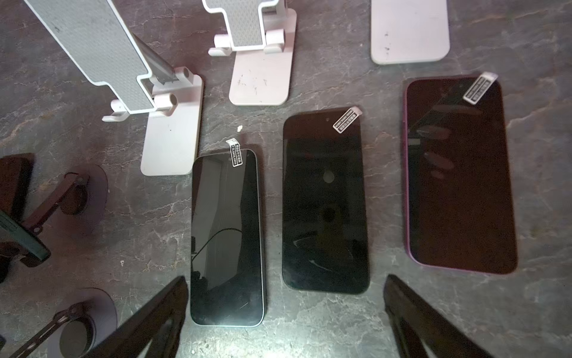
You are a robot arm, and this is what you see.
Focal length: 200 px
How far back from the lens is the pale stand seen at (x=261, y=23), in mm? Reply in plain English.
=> In this image, the depth of the pale stand seen at (x=261, y=23) is roughly 168 millimetres.
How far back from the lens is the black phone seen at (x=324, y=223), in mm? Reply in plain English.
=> In this image, the depth of the black phone seen at (x=324, y=223) is roughly 173 millimetres.
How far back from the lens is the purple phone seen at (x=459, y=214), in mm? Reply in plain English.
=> In this image, the depth of the purple phone seen at (x=459, y=214) is roughly 154 millimetres.
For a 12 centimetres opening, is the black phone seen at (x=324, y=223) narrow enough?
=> yes
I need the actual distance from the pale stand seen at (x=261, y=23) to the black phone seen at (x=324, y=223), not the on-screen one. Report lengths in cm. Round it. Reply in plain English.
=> The vector from the pale stand seen at (x=261, y=23) to the black phone seen at (x=324, y=223) has a length of 17 centimetres.
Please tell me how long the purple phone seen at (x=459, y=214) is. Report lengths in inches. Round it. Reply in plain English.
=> Judging from the image, the purple phone seen at (x=459, y=214) is about 6 inches long.
